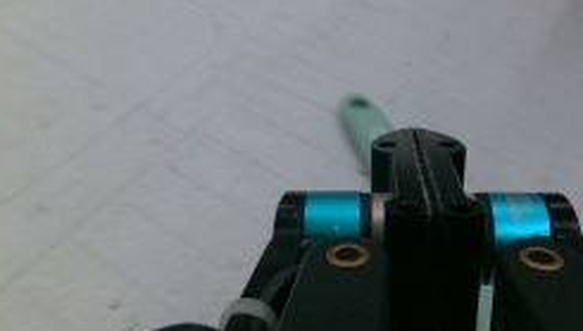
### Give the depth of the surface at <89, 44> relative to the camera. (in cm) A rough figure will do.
I'd estimate 24 cm.

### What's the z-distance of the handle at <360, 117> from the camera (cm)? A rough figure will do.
Roughly 21 cm from the viewpoint.

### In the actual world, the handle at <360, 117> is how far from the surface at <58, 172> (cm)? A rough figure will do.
~11 cm

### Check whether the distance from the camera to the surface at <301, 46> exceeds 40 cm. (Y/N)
N

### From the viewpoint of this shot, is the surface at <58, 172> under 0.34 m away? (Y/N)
Y

